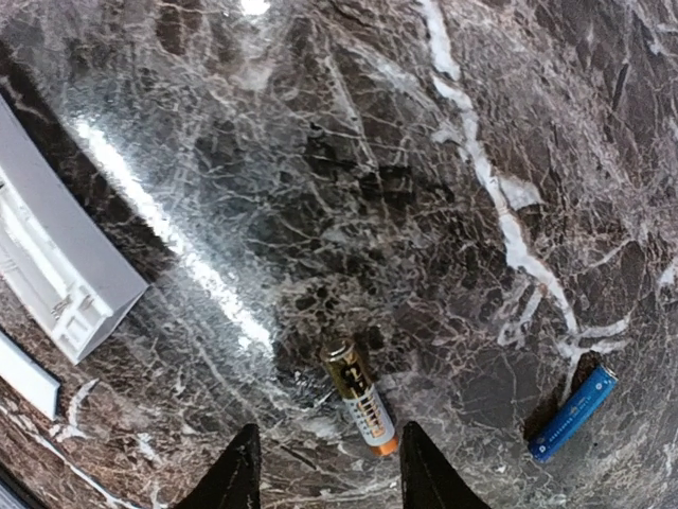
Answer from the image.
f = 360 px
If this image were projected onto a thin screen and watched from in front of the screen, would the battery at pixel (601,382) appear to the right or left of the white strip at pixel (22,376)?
right
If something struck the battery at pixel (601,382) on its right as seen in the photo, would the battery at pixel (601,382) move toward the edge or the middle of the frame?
the middle
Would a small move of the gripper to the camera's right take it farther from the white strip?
yes
